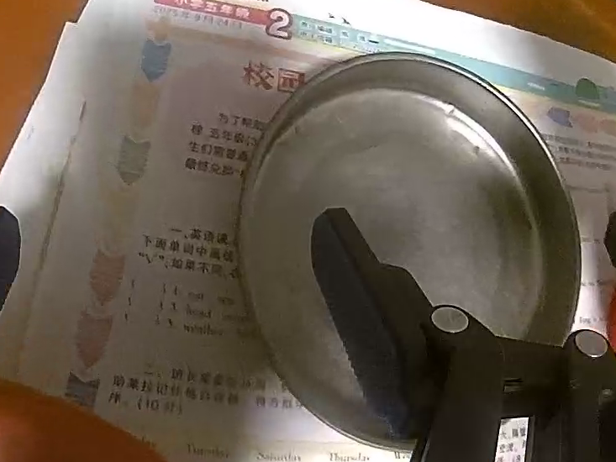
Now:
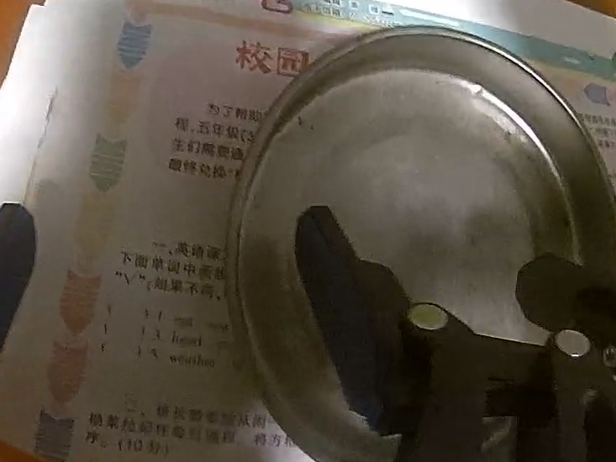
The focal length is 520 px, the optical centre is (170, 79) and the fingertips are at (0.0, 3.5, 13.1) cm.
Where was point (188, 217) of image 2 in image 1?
[201, 207]
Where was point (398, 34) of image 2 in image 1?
[382, 59]
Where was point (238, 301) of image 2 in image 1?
[244, 281]
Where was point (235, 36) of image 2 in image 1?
[242, 57]
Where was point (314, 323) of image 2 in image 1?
[325, 310]
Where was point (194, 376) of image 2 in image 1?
[205, 344]
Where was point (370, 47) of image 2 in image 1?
[357, 70]
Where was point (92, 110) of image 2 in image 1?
[119, 115]
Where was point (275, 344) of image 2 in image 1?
[280, 321]
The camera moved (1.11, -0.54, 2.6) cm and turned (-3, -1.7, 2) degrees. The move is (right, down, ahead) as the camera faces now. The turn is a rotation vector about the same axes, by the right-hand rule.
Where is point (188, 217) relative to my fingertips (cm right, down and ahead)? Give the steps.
In image 1: (201, 207)
Lens distortion: small
Corrected for the turn = (201, 207) rotated by (3, 1.7, -2) degrees = (220, 177)
Disparity in y = 177 - 217 = -40 px
Pixels from centre = 177 - 79 = 98 px
Depth = (focal length · move down - pixels from centre · move ahead) / disparity = (520 · (-0.54) - 98 · 2.6) / (-40) = (-280.8 - 254.8) / (-40) = -535.6 / (-40) = 13.4 cm
Right of the camera = (x - centre x) · depth / focal length = (188 - 170) · 13.4 / 520 = 0.5 cm
Down from the camera = (y - centre y) · depth / focal length = (217 - 79) · 13.4 / 520 = 3.6 cm
Offset = (right, down, depth) - fingertips = (0.5, 3.6, 13.4) - (0.0, 3.5, 13.1) = (0.5, 0.1, 0.3) cm
Is that point where the fingertips would close? yes
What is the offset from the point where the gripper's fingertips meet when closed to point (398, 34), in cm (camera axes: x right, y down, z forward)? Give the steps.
In image 1: (382, 59)
Lens distortion: too large to triangulate
Depth by eye ≈ 14.8 cm
Right of the camera ≈ 7.0 cm
Down from the camera ≈ -1.4 cm
Offset = (right, down, depth) - fingertips = (7.0, -1.4, 14.8) - (0.0, 3.5, 13.1) = (7.0, -4.9, 1.7) cm
Is that point where the fingertips would close? no
